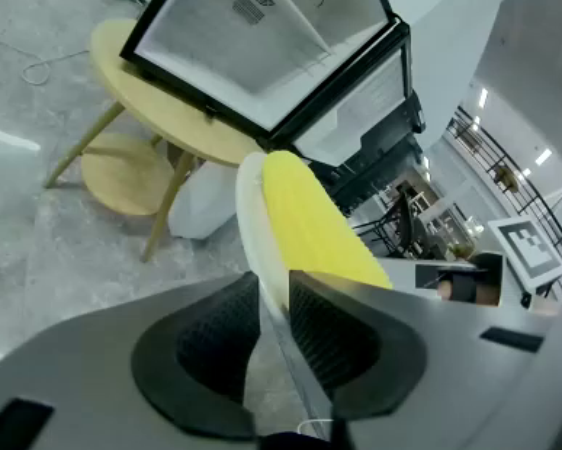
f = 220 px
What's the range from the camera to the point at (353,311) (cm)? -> 7.1
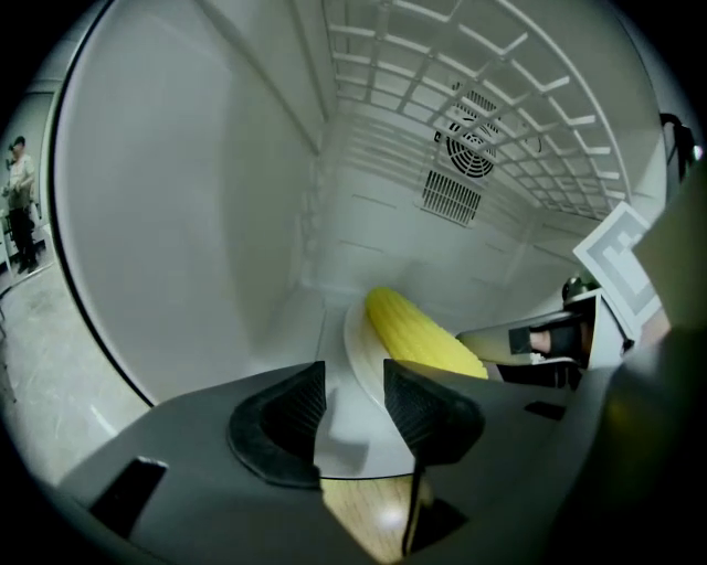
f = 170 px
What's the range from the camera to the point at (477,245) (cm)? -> 21.1
